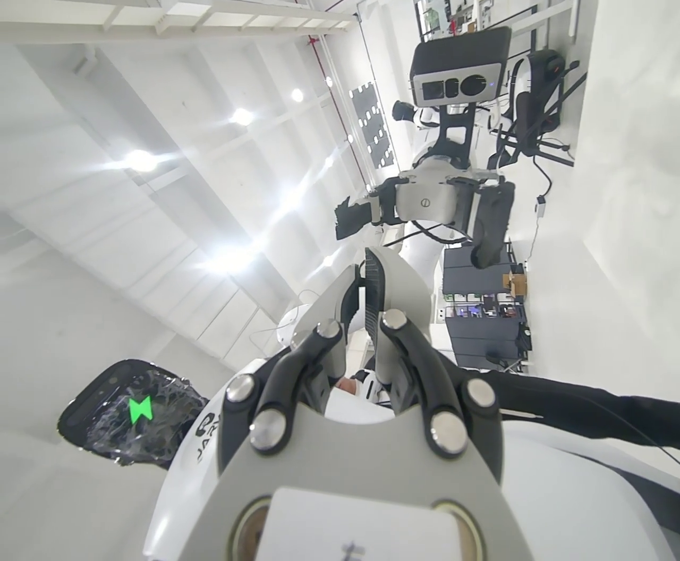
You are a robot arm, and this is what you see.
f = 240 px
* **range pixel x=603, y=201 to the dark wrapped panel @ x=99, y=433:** 87 centimetres
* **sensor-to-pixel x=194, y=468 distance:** 32 centimetres
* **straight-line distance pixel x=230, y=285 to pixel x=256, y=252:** 72 centimetres
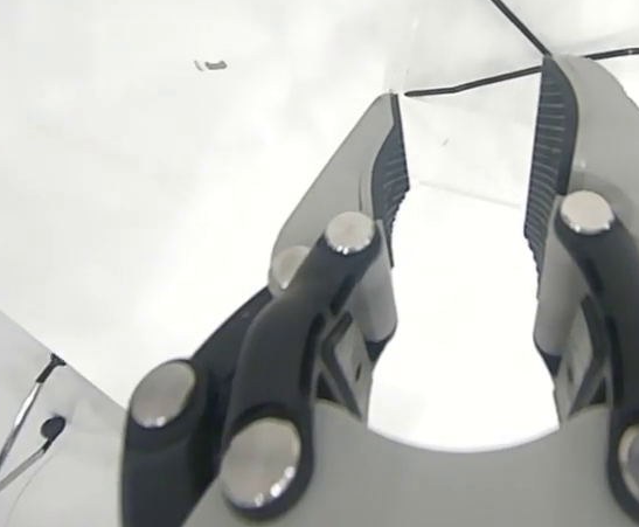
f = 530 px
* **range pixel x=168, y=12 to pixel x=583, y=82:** 15 centimetres
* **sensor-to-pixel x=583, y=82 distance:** 9 centimetres
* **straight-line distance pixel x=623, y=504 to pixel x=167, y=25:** 19 centimetres
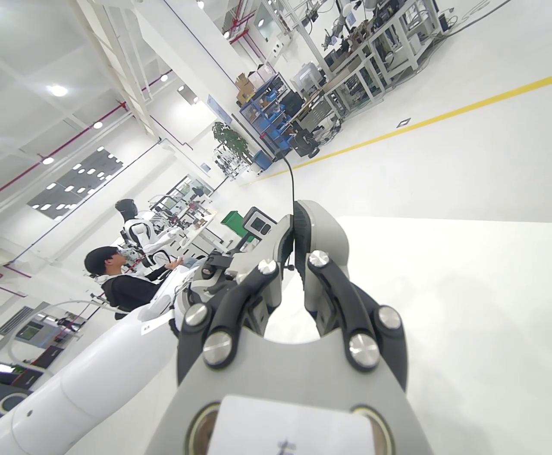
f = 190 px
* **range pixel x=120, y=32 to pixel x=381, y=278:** 609 centimetres
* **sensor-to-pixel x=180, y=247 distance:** 264 centimetres
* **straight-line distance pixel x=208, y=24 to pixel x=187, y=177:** 370 centimetres
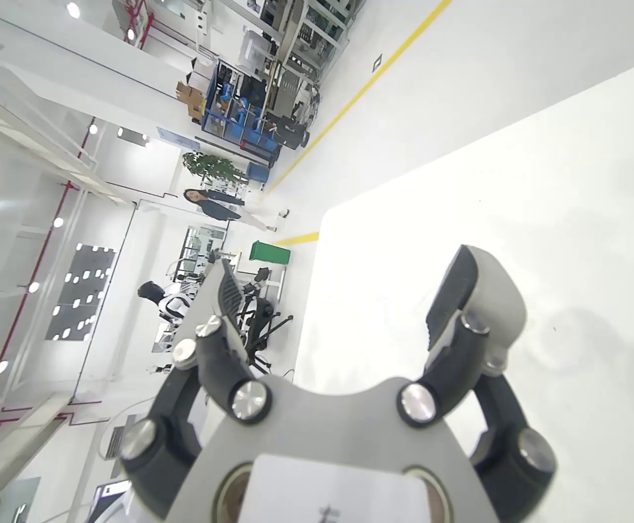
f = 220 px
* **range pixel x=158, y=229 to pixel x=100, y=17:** 408 centimetres
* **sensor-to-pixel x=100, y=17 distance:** 395 centimetres
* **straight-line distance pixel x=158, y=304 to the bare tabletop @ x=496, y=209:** 313 centimetres
